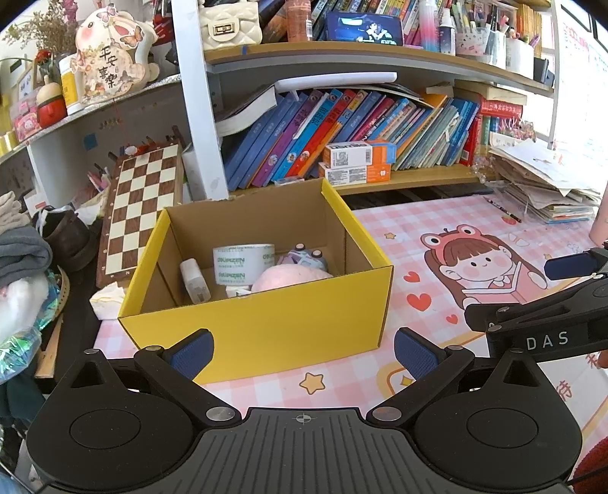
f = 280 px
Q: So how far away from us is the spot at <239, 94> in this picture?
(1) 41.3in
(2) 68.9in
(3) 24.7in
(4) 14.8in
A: 3
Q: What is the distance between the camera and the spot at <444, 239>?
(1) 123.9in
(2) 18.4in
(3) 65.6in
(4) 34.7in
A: 2
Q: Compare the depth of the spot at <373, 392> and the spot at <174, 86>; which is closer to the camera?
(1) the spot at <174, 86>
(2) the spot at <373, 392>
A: 2
